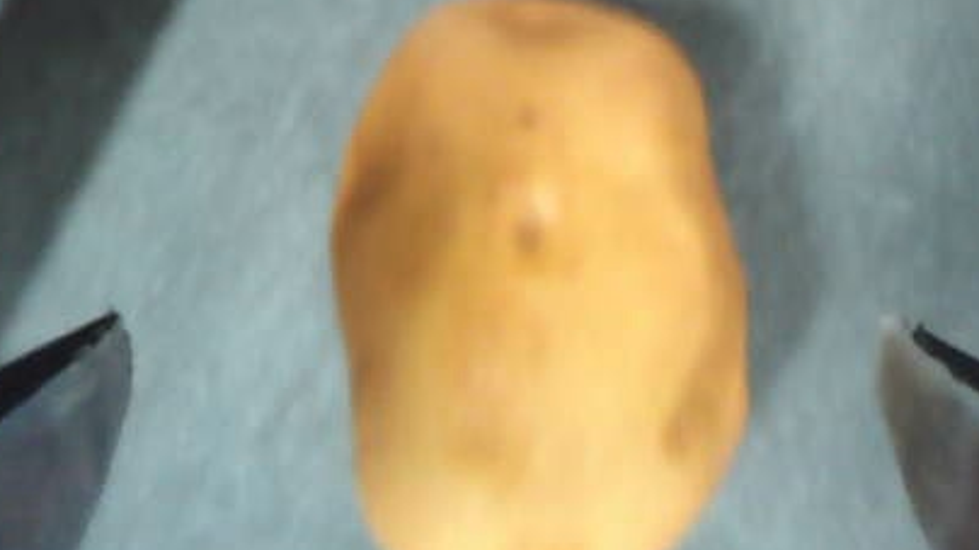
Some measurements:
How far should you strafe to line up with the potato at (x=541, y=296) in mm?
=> right by 2 mm
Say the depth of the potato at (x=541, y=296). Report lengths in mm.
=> 145 mm
